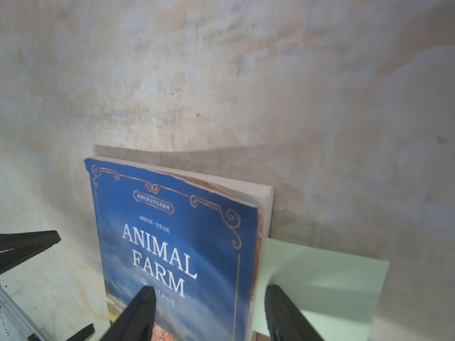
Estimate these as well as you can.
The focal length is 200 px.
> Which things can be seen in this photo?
A blue book, a pale green piece of paper, dark gripper fingers and a mottled light surface are in view.
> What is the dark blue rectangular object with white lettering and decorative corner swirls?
It is a book titled Animal Farm.
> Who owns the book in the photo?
The photo doesn't show who owns the book, so I can't tell.
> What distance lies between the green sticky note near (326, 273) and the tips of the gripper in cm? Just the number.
5.5
